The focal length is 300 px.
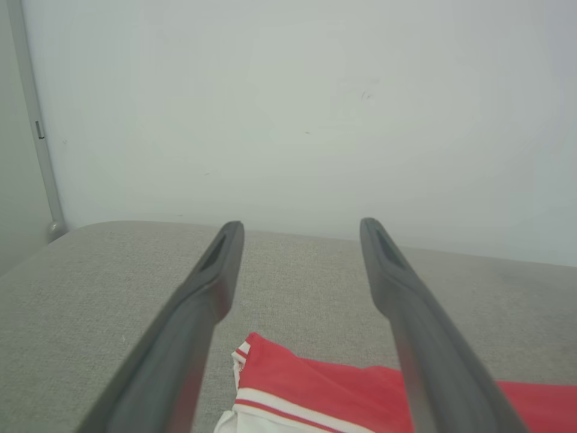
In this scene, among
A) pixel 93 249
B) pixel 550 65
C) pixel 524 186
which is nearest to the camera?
pixel 93 249

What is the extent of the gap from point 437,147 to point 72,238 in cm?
70.9

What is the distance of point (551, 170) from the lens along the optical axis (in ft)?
2.04

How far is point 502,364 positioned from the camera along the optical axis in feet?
0.98

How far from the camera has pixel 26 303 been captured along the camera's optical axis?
1.130 feet

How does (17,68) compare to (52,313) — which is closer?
(52,313)

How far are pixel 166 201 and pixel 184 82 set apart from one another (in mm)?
272

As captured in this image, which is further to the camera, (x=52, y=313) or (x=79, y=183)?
(x=79, y=183)

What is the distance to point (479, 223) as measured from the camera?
0.69 meters

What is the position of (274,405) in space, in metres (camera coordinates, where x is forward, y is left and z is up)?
(0.233, 0.010, -0.147)

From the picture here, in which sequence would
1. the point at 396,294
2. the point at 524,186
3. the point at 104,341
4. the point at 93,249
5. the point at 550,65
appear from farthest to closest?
the point at 524,186
the point at 550,65
the point at 93,249
the point at 104,341
the point at 396,294

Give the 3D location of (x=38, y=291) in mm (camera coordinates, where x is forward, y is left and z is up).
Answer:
(364, 292, -88)

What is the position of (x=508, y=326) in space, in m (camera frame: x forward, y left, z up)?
(0.354, -0.284, -0.143)

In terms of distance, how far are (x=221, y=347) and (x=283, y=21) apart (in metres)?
0.56

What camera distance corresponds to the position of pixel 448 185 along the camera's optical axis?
0.65 metres

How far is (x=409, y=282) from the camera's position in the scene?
7.3 cm

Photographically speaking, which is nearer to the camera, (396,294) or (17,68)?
(396,294)

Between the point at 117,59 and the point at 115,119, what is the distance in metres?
0.12

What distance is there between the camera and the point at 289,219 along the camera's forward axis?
713mm

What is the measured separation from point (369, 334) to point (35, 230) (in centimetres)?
75.3

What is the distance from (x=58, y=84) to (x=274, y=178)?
483mm

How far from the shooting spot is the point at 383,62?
559mm

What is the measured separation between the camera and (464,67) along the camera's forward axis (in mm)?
551
